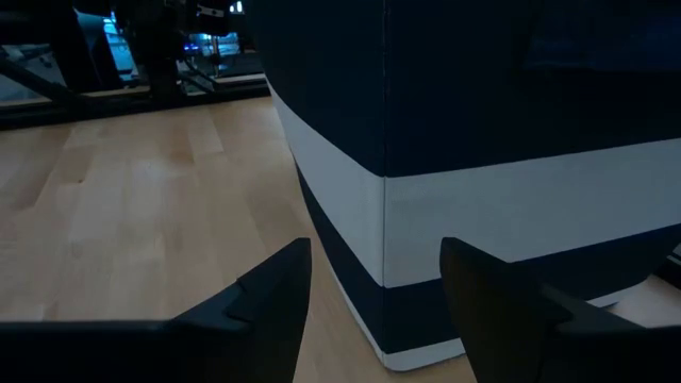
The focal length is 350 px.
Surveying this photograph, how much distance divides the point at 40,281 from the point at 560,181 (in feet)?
1.250

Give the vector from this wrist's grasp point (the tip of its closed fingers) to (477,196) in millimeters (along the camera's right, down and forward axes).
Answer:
(45, -17, 32)

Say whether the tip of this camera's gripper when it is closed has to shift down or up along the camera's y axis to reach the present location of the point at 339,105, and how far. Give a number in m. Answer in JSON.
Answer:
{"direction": "up", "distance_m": 0.054}

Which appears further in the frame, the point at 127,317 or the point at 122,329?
the point at 127,317

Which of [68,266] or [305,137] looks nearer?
[305,137]

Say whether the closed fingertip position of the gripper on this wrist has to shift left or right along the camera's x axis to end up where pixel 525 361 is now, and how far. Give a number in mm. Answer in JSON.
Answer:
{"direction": "right", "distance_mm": 24}

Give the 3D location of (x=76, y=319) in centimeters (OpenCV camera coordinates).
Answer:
(-19.7, 9.4, 25.4)

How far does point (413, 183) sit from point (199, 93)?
0.648 metres

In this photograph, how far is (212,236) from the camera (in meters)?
0.338

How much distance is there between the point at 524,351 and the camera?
0.214 ft

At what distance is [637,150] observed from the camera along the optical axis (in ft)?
0.489

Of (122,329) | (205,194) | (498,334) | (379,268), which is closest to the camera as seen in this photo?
(122,329)

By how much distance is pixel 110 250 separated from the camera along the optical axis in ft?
1.046

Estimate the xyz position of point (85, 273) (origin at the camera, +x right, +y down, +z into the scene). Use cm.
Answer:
(-22.0, 6.9, 29.4)

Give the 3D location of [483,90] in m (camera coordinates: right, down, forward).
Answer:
(0.047, -0.034, 0.113)

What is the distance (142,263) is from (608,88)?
0.344m

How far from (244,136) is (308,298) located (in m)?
0.486

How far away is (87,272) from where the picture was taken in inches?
11.62

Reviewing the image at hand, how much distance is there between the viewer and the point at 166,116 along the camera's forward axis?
62.2 centimetres

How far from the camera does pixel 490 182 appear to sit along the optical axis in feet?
0.455

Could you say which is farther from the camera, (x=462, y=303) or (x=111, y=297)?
(x=111, y=297)

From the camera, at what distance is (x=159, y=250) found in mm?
319

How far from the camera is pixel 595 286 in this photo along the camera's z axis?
8.40 inches

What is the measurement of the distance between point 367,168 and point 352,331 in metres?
0.158

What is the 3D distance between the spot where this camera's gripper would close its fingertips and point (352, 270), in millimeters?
97

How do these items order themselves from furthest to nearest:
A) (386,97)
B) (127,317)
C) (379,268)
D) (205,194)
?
(205,194) > (127,317) > (379,268) > (386,97)

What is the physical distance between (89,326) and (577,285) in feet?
0.798
